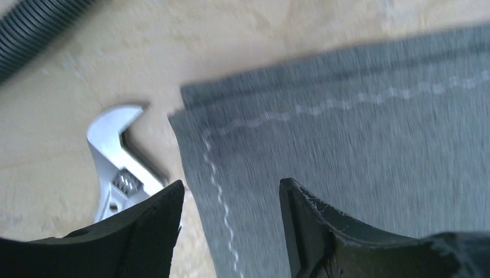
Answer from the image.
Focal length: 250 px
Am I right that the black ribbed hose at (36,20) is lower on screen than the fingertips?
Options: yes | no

no

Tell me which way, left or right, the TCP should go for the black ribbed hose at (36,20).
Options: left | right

left

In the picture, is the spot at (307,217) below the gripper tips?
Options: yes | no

yes

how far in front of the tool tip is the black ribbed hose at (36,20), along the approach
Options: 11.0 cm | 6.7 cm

6.7 cm

